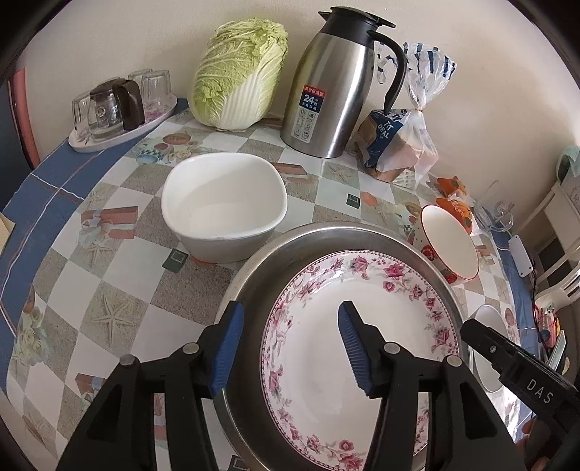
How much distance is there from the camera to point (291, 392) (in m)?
0.123

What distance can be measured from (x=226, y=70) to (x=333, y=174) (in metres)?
0.229

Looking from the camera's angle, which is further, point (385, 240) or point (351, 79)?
point (351, 79)

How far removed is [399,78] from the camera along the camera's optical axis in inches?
8.53

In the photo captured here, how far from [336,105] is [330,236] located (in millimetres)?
226

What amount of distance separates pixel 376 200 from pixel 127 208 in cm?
34.2

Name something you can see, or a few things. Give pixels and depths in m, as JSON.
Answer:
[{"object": "floral plate", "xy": [326, 348], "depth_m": 0.153}, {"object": "checked tablecloth", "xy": [119, 290], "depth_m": 0.163}, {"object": "cabbage", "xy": [239, 73], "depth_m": 0.232}, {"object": "red-rimmed bowl", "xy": [449, 243], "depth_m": 0.263}, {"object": "white square bowl", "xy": [223, 203], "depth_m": 0.247}, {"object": "round steel pan", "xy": [261, 261], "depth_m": 0.149}]

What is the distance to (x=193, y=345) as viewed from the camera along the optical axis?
0.079 meters

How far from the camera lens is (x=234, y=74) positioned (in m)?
0.232

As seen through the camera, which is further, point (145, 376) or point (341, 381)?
point (341, 381)

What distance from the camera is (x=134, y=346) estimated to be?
141 millimetres

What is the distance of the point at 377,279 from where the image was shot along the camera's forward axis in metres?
0.188

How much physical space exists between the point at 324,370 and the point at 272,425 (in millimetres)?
61

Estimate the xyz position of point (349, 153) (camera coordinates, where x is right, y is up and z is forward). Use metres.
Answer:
(0.115, 0.182, 0.386)

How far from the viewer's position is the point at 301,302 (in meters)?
0.159

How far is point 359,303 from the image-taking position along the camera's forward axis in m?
0.181

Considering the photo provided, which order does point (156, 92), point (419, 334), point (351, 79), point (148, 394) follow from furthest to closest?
point (156, 92) > point (351, 79) > point (419, 334) > point (148, 394)

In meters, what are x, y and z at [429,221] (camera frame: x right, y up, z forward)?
(0.194, 0.038, 0.261)
